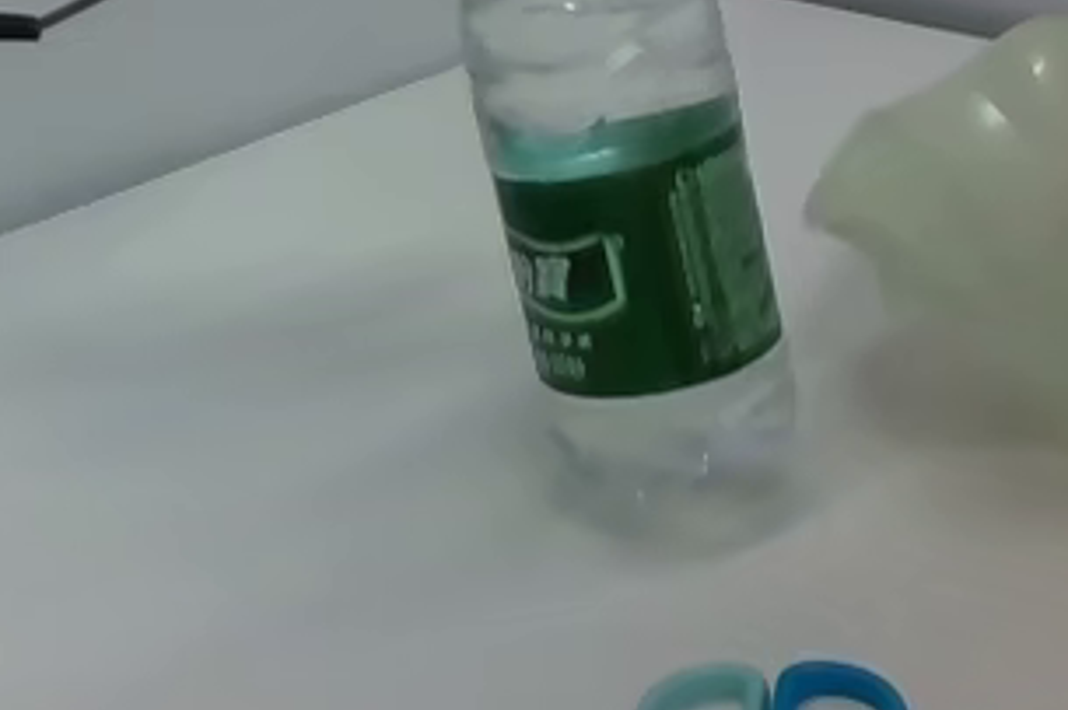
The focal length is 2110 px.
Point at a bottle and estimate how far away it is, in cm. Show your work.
Pixel: (597, 61)
Edges: (492, 166), (735, 112)
Size in pixels = √((735 − 492)² + (166 − 112)²) = 249 px
True size ≈ 5.7 cm
Distance from the camera = focal length × true size / size in pixels = 2110 × 5.7 / 249 = 48.3 cm
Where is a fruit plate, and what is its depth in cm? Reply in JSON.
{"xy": [964, 187], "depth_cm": 57.3}
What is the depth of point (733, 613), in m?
0.474
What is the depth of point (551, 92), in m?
0.478
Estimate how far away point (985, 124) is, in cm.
58.5
